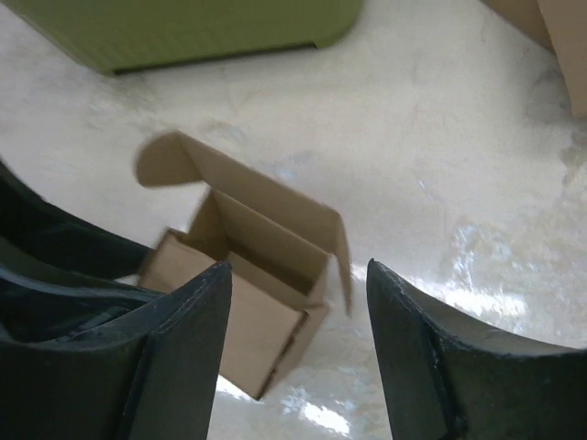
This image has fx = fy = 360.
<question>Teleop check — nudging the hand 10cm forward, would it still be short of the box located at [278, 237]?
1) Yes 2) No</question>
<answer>2</answer>
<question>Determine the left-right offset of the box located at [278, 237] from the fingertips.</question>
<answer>1.4cm left.</answer>
